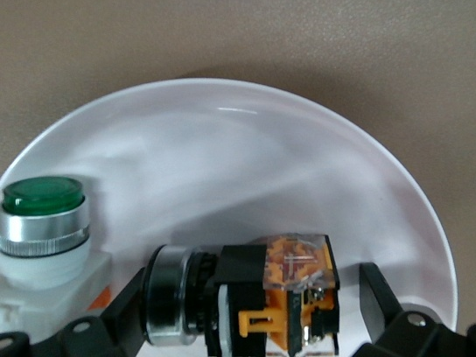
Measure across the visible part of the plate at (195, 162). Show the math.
Real size ≈ 15.8 cm
Edge pixels: (31, 142), (453, 263)
Size in pixels = √((453 - 31)² + (263 - 142)²) = 439 px
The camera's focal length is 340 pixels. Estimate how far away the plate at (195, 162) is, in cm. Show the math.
Depth = focal length · real size / size in pixels = 340 · 15.8 / 439 = 12.2 cm
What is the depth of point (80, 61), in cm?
12.9
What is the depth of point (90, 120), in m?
0.124
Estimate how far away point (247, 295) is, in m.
0.111
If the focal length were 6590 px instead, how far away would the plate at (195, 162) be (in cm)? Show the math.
Depth = focal length · real size / size in pixels = 6590 · 15.8 / 439 = 237.2 cm
